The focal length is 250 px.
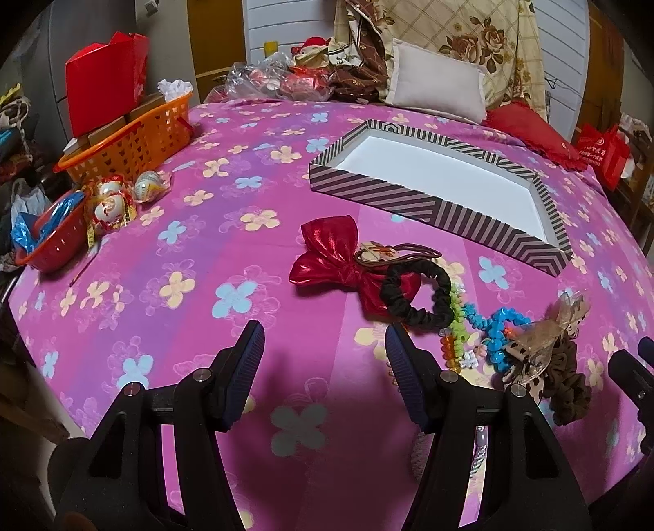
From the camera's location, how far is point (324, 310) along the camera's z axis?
0.626 ft

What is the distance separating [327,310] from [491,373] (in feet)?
0.46

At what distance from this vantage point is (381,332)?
0.583 ft

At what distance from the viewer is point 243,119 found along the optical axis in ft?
1.76

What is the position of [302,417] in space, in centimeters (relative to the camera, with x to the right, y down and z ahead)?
(-1.3, 9.4, 13.8)

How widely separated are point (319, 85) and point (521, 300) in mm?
912

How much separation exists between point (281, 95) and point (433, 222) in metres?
0.77

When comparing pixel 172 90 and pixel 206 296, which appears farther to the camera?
pixel 172 90

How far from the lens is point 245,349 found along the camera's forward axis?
0.09m

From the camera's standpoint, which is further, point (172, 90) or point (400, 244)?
point (172, 90)

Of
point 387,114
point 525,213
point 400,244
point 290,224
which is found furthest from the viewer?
point 387,114

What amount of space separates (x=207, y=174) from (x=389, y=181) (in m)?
0.27

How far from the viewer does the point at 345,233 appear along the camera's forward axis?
0.690ft

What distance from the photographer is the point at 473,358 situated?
148mm

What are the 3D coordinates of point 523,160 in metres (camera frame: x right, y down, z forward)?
(0.503, -0.269, 0.440)

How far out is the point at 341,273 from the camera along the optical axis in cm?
19.0

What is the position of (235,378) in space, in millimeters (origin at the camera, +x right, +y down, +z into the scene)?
(-31, 39, 79)

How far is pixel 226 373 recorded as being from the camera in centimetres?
7.8

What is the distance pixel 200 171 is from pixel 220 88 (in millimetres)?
726

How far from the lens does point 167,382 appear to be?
0.484ft

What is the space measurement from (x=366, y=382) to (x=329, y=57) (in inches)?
42.72

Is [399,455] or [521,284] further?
[521,284]

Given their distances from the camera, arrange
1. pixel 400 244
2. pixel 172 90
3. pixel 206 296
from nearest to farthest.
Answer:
pixel 206 296 → pixel 400 244 → pixel 172 90
